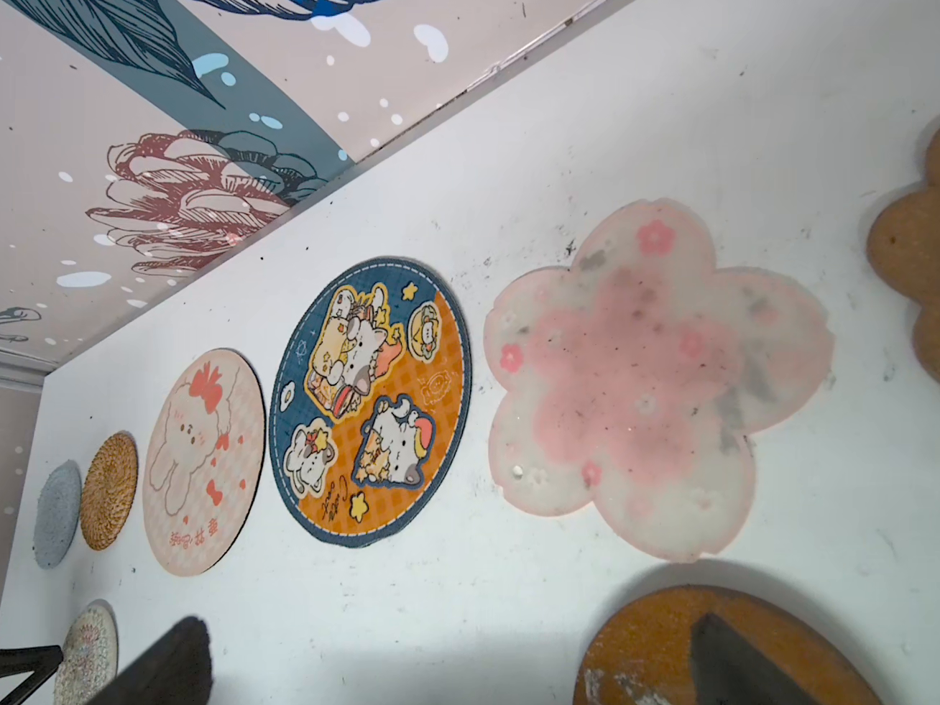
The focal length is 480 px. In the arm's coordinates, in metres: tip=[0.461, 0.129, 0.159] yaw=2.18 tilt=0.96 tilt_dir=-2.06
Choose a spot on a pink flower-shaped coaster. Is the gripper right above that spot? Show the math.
Pink flower-shaped coaster: pixel (650, 356)
Where the gripper would land: (629, 598)
Error right in the image ≈ 0.021 m
Error up in the image ≈ 0.097 m
Image right, in the arm's axes = (cos(yaw), sin(yaw)) = (cos(2.18), sin(2.18)) = (-0.572, 0.820)
Image up, in the arm's axes = (-sin(yaw), cos(yaw)) = (-0.820, -0.572)
Move = error right · image right + error up · image up = 0.021 · (-0.572, 0.820) + 0.097 · (-0.820, -0.572) = (-0.092, -0.038) m
Target = tip + move = (0.461, 0.129) + (-0.092, -0.038) = (0.369, 0.091) m
Distance to move = √((-0.092)² + (-0.038)²) = 0.100 m
Lined up (within 0.02 m)? 0.100 ≥ 0.02, so no
